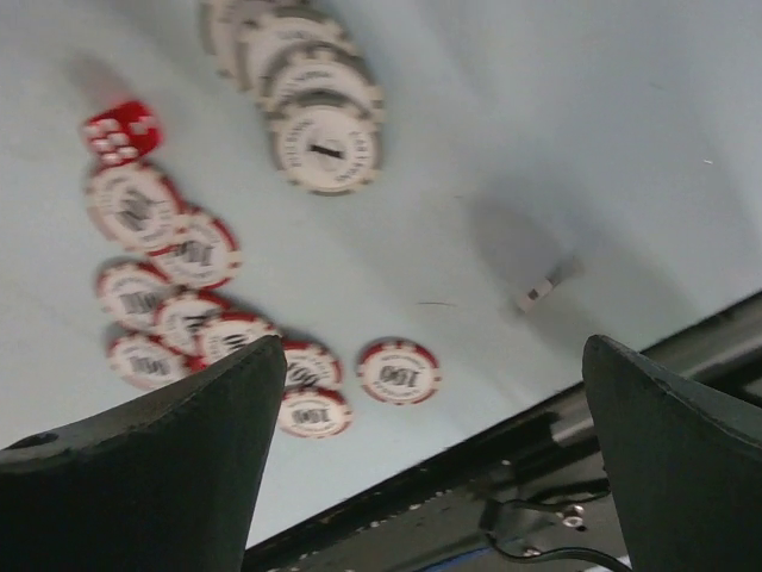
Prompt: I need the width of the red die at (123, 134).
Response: ~2.3 cm

